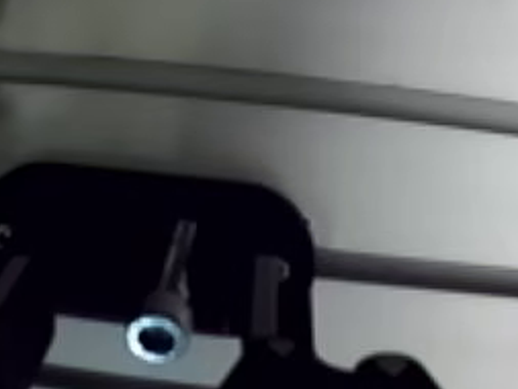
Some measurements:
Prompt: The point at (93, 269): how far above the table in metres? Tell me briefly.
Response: It's 0.016 meters up.

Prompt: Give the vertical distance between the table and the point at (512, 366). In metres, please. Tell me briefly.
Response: Its height is 0.000 meters.

